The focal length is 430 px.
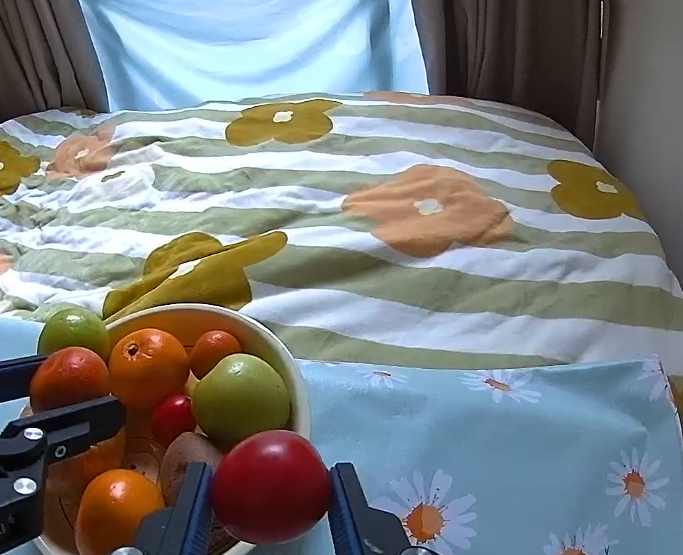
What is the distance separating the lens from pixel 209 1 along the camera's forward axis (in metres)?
1.190

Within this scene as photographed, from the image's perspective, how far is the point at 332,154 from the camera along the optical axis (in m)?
0.881

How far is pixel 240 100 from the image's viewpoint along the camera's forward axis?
1.164 m

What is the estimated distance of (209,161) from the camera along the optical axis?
2.970ft

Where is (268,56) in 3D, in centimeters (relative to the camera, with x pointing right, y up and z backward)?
(-20.9, 76.6, -132.4)

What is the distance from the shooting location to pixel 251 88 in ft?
4.577

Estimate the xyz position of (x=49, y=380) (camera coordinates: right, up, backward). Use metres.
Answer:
(-0.118, -0.038, -0.142)

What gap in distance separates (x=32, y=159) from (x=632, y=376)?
144.2cm

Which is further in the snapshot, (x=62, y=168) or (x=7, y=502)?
(x=62, y=168)

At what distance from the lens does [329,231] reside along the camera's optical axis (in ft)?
2.211

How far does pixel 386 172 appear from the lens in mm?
826

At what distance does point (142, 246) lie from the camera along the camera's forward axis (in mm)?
725

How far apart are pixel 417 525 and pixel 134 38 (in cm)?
164.1

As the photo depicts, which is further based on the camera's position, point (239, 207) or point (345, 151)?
point (345, 151)

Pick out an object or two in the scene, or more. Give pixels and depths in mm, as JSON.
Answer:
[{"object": "flowered bedspread", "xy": [336, 254], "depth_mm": 626}, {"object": "small red fruit", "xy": [173, 419], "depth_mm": 228}]

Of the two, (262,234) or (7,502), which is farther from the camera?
(262,234)

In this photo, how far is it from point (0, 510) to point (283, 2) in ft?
4.891

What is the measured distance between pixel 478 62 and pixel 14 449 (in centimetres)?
139.3
